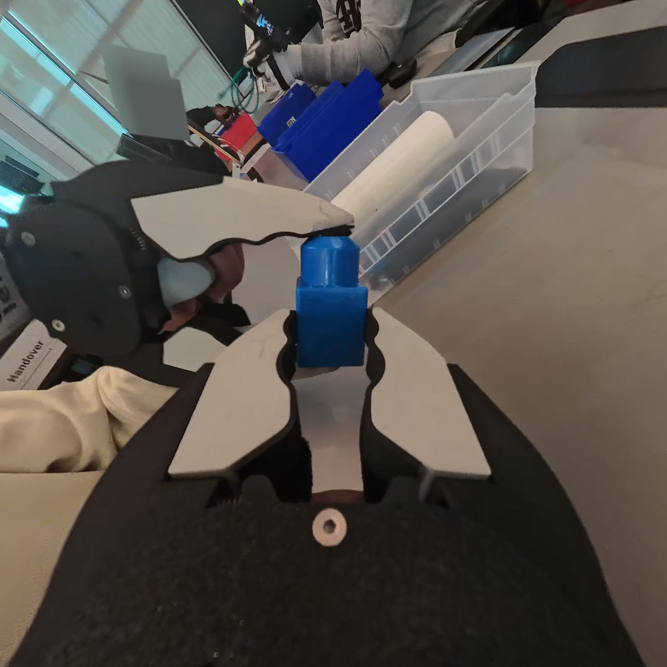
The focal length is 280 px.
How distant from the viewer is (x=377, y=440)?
70 millimetres

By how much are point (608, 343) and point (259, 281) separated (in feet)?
1.865

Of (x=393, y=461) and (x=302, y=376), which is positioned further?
(x=302, y=376)

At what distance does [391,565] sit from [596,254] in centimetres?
30.5

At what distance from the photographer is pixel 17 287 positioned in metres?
0.128

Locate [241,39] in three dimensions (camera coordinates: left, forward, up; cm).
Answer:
(86.8, 265.5, 278.9)

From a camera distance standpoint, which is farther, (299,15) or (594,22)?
(299,15)

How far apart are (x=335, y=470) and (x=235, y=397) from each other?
0.753 feet

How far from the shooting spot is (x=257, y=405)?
0.077 metres

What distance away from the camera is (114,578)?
44mm

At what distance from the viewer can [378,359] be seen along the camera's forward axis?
9.8cm

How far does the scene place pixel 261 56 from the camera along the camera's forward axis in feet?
2.669

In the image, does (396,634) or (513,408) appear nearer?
(396,634)

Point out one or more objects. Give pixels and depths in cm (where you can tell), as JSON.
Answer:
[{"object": "grey table", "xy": [541, 324], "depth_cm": 23.4}, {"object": "clear plastic bin", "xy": [505, 108]}, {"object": "white roll", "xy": [397, 162], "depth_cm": 39.1}, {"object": "blue block", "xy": [330, 324], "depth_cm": 12.4}]

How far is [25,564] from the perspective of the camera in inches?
10.54

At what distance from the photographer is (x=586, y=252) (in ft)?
0.793

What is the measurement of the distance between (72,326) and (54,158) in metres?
5.494

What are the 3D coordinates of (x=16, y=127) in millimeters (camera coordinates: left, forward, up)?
(3899, 3442, 2536)
